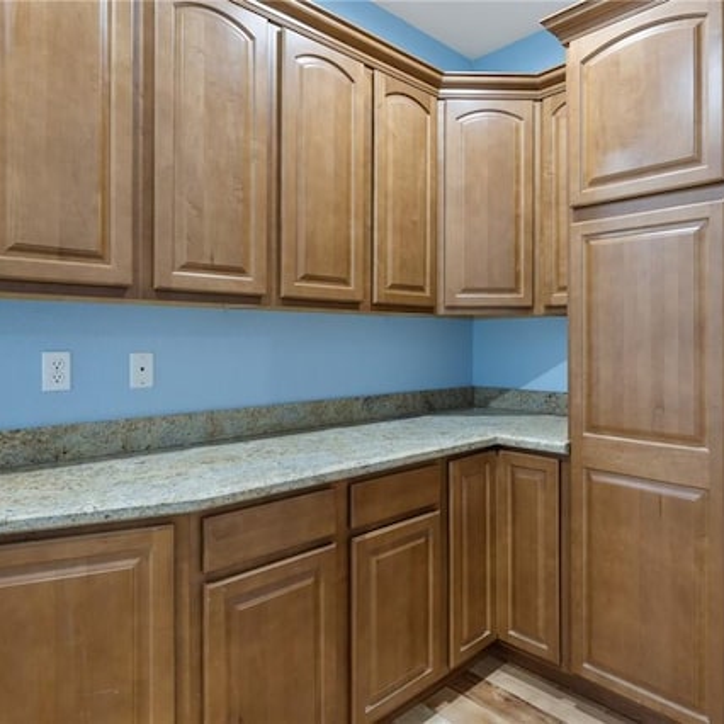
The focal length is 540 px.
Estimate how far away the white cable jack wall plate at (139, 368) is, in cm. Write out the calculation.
Edge pixels: (141, 352), (141, 388)
Actual size ≈ 12.1 cm
Size in pixels = 388 - 352 = 36 px
Depth = focal length * actual size / size in pixels = 540 * 12.1 / 36 = 181.5 cm
